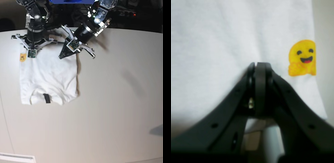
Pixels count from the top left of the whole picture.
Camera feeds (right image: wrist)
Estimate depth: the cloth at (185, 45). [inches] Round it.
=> 4 in
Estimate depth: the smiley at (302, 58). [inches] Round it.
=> 5 in
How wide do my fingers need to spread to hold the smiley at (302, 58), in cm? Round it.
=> 3 cm
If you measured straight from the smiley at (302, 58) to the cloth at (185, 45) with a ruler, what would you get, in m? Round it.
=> 0.12 m
